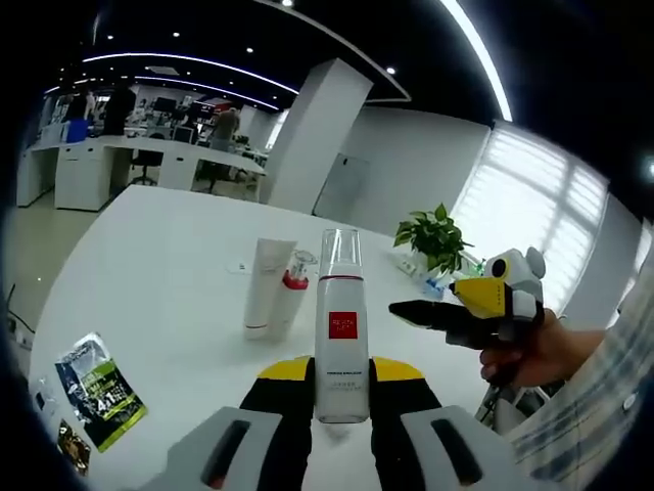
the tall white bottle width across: 3 cm.
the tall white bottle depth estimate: 11 cm.
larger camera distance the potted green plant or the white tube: The potted green plant.
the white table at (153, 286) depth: 30 cm.
